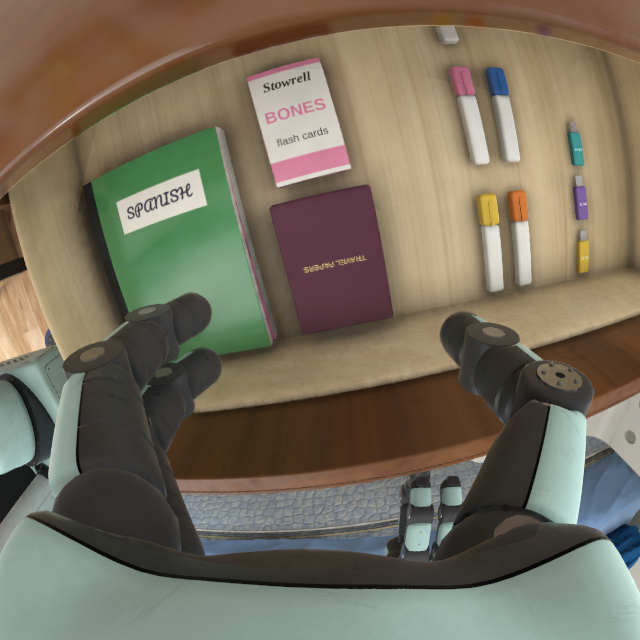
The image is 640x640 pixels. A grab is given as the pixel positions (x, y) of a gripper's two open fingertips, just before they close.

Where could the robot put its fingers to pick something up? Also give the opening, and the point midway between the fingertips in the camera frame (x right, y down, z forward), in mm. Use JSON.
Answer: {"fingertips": [[504, 240], [532, 235]], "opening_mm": 41, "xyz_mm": [235, -97, 318]}

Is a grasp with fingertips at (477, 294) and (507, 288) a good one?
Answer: No

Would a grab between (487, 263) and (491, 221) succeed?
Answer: No

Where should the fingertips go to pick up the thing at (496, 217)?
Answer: [[474, 245], [504, 240]]

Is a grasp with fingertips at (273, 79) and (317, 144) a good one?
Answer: No

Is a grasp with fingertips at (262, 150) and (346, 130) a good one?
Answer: Yes

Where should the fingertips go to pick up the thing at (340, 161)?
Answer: [[257, 135], [341, 112]]

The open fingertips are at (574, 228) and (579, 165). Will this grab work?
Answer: No

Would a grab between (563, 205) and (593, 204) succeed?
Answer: Yes

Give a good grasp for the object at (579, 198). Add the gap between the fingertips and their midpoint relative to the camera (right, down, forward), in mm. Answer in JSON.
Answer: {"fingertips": [[567, 198], [588, 195]], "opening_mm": 41, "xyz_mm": [331, -158, 293]}

